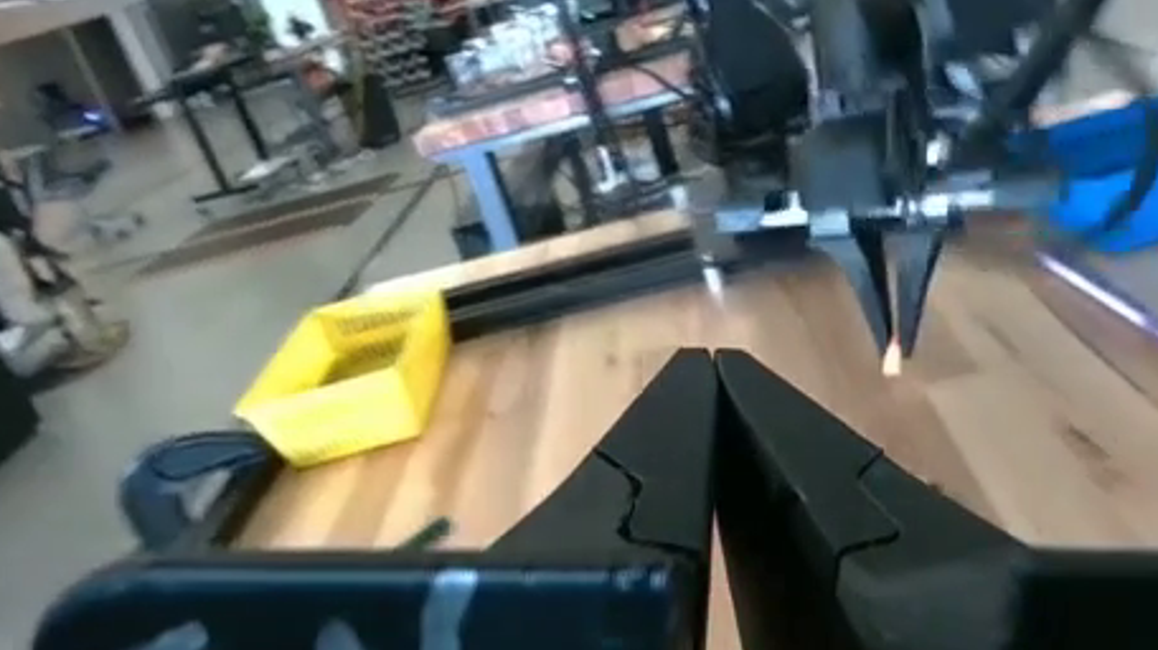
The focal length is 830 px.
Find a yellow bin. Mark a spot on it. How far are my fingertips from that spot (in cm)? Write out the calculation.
Where the fingertips would meet: at (724, 391), depth ~ 11.0 cm
Yellow bin: at (333, 402), depth ~ 52.4 cm
Forward = object depth - fingertip depth = 52.4 - 11.0 = 41.4 cm
Right of the fingertips ~ -21.1 cm
Down from the fingertips ~ 8.0 cm
Total distance = sqrt(forward**2 + right**2 + down**2) = sqrt(41.4**2 + (-21.1)**2 + 8.0**2) = 47.2 cm
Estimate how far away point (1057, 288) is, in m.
0.498
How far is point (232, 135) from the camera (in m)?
4.757
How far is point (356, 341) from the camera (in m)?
0.657
